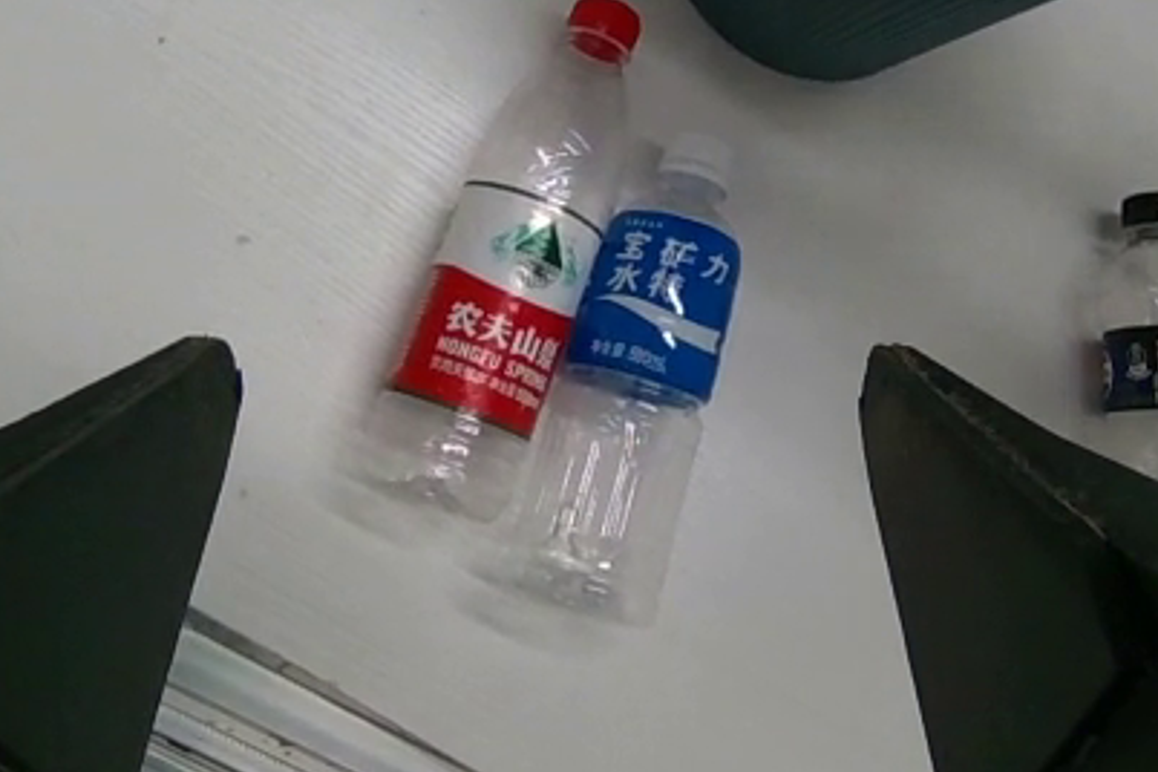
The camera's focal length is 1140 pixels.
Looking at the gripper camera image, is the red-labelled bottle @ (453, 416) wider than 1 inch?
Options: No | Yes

Yes

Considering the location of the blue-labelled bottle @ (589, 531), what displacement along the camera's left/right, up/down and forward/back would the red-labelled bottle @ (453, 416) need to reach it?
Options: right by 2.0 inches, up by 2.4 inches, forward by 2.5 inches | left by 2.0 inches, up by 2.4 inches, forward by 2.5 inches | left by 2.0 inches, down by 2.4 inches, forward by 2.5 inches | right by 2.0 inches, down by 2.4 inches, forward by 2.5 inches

right by 2.0 inches, down by 2.4 inches, forward by 2.5 inches

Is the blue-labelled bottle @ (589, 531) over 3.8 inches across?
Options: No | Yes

No

